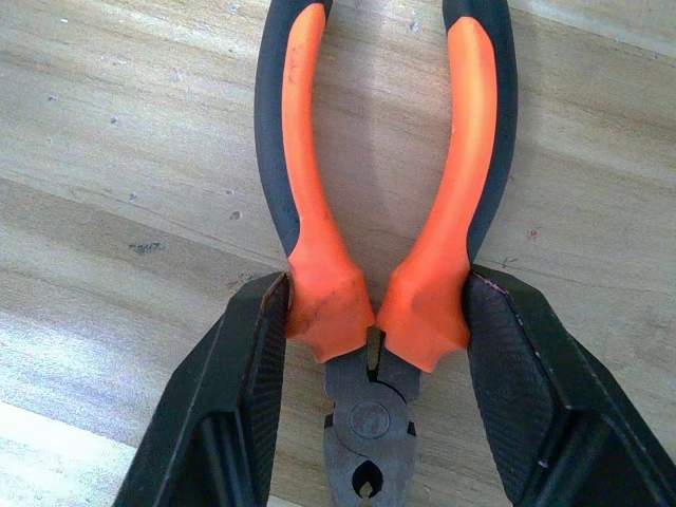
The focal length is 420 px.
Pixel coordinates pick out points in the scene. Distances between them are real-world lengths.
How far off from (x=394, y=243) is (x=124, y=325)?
7.5cm

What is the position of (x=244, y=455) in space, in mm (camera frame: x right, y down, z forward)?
(-13, 31, 63)

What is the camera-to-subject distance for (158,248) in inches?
4.31

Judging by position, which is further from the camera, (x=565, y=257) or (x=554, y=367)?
(x=565, y=257)

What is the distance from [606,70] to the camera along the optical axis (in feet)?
0.34

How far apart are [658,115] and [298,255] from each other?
0.324 ft

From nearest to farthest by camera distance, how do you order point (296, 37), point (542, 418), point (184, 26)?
point (542, 418) → point (296, 37) → point (184, 26)

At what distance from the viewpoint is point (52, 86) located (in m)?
0.11

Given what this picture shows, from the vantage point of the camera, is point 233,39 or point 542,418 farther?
point 233,39

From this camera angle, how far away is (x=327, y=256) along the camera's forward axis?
0.292ft

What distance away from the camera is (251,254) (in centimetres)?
10.8

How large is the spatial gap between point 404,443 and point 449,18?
0.305 ft

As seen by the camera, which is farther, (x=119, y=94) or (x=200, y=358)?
(x=119, y=94)

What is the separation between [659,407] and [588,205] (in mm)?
57

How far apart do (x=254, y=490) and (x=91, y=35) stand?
11.5 centimetres

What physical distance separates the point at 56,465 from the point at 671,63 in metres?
0.19

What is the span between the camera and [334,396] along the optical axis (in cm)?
9.3

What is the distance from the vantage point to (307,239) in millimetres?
88

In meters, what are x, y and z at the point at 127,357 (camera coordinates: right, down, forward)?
(-0.055, 0.028, 0.111)

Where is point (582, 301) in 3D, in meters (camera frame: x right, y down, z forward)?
(0.066, 0.013, 0.108)

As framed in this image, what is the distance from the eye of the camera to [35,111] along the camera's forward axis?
0.11 m

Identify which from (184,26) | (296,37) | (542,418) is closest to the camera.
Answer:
(542,418)

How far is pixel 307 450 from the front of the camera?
106 mm
